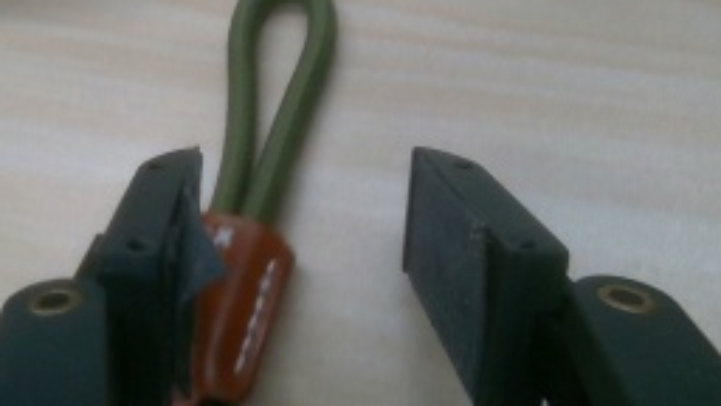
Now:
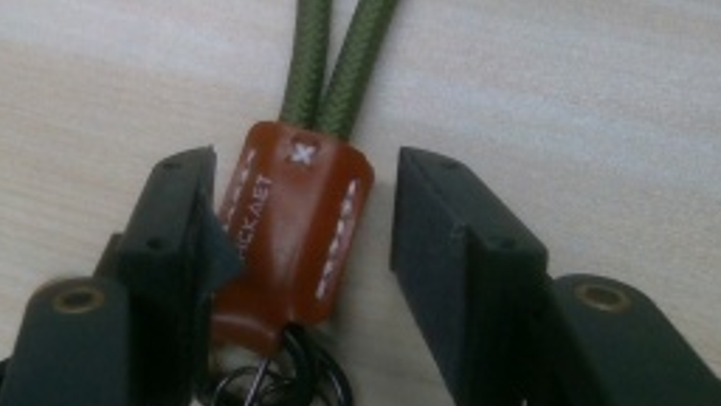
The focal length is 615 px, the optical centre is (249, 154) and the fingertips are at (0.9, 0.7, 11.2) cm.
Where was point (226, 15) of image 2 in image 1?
[168, 132]
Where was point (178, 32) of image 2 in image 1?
[127, 149]
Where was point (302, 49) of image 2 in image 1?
[231, 151]
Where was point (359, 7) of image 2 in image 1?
[278, 111]
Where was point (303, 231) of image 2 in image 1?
[228, 300]
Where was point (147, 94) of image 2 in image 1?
[97, 204]
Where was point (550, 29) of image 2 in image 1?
[452, 124]
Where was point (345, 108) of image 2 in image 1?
[266, 201]
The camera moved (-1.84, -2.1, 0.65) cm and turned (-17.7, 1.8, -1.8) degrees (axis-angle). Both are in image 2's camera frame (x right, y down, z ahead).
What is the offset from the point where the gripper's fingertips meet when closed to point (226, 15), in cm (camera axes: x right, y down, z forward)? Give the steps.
Match in image 1: (168, 132)
Lens distortion: small
With the camera's turn undone = (168, 132) rotated by (17.7, -1.8, 1.8) degrees = (146, -71)
Parallax in y = -71 − 15 = -86 px
Pixels from centre = -71 − 154 = -225 px
Depth = (focal length × move down − pixels from centre × move ahead) / parallax = (615 × (-2.1) − (-225) × 0.65) / (-86) = (-1291.5 − (-146.25)) / (-86) = -1145.25 / (-86) = 13.3 cm
Right of the camera = (x − centre x) × depth / focal length = (226 − 249) × 13.3 / 615 = -0.5 cm
Down from the camera = (y − centre y) × depth / focal length = (15 − 154) × 13.3 / 615 = -3.0 cm
From the fingertips = (right, down, depth) − fingertips = (-0.5, -3.0, 13.3) − (0.9, 0.7, 11.2) = (-1.4, -3.7, 2.1) cm
Would closing now pinch that exact spot? no
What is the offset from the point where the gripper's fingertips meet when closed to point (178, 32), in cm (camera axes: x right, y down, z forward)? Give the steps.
Match in image 1: (127, 149)
Lens distortion: small
With the camera's turn undone = (127, 149) rotated by (17.7, -1.8, 1.8) degrees = (103, -53)
Parallax in y = -53 − 32 = -85 px
Pixels from centre = -53 − 154 = -207 px
Depth = (focal length × move down − pixels from centre × move ahead) / parallax = (615 × (-2.1) − (-207) × 0.65) / (-85) = (-1291.5 − (-134.55)) / (-85) = -1156.95 / (-85) = 13.6 cm
Right of the camera = (x − centre x) × depth / focal length = (178 − 249) × 13.6 / 615 = -1.6 cm
Down from the camera = (y − centre y) × depth / focal length = (32 − 154) × 13.6 / 615 = -2.7 cm
From the fingertips = (right, down, depth) − fingertips = (-1.6, -2.7, 13.6) − (0.9, 0.7, 11.2) = (-2.5, -3.4, 2.4) cm
Would closing now pinch that exact spot? no
